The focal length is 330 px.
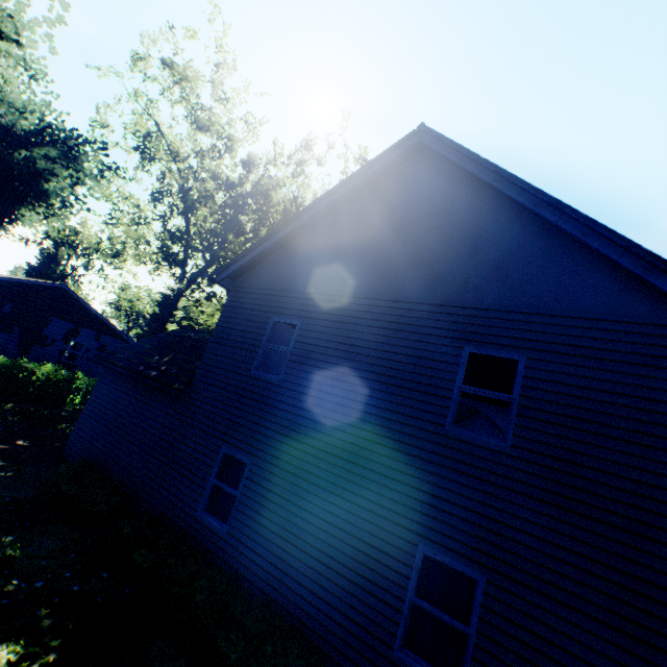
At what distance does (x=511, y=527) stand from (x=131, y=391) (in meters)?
11.0

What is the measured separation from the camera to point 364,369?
282 inches

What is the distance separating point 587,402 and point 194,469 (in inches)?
332

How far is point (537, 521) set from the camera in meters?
4.91

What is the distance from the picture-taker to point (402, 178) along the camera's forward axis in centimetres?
861

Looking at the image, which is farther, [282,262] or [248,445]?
[282,262]

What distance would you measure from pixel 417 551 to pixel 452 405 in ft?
8.10

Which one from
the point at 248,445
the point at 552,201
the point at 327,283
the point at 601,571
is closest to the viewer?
the point at 601,571

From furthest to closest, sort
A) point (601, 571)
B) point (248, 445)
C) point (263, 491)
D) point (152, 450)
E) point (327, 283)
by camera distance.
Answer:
1. point (152, 450)
2. point (327, 283)
3. point (248, 445)
4. point (263, 491)
5. point (601, 571)

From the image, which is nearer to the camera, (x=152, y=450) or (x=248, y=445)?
(x=248, y=445)

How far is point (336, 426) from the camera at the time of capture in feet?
22.9

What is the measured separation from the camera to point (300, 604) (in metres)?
6.05

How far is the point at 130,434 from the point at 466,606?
964cm

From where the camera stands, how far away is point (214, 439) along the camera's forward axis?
846 cm

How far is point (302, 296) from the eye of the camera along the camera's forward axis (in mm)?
8789

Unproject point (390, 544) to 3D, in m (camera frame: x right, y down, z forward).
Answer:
(0.97, 3.62, 5.72)

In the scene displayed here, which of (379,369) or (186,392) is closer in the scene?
(379,369)

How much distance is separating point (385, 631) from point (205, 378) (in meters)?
6.96

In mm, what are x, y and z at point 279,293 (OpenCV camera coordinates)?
(-1487, -1112, 9242)

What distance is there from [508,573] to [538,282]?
476 centimetres

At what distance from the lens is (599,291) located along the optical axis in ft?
18.4

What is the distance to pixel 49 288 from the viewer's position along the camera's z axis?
2155 centimetres

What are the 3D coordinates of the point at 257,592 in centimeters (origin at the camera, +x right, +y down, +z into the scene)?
(-147, 505, 651)
